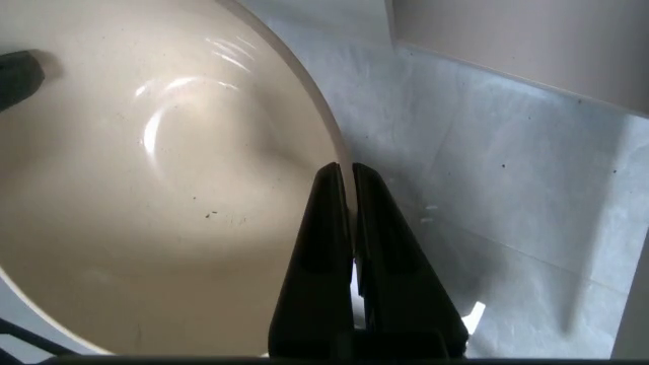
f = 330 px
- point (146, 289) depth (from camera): 6.1 in
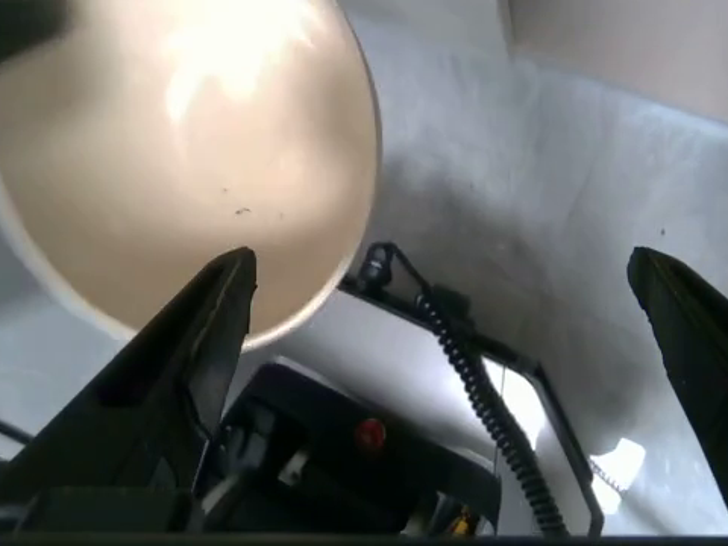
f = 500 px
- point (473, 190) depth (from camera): 25.5 in
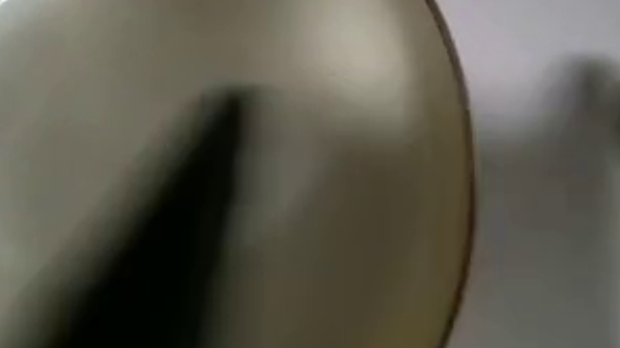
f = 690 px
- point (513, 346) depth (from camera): 5.7 in
